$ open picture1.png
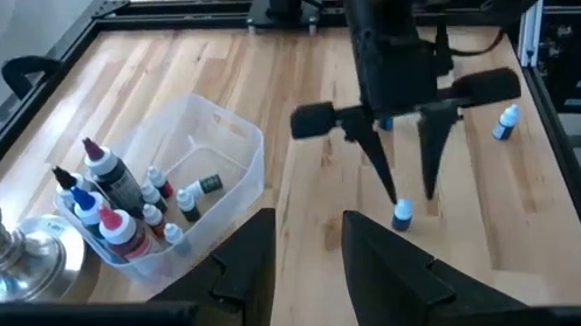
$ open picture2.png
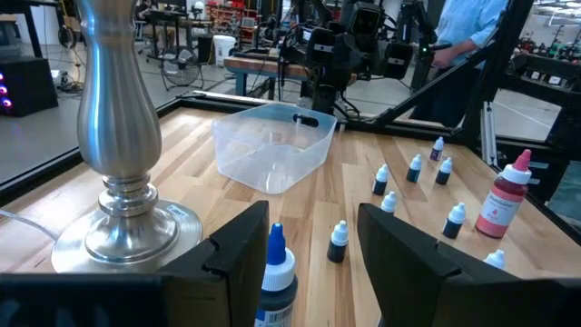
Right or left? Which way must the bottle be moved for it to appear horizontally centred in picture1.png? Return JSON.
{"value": "right"}
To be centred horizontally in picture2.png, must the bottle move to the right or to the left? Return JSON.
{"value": "left"}
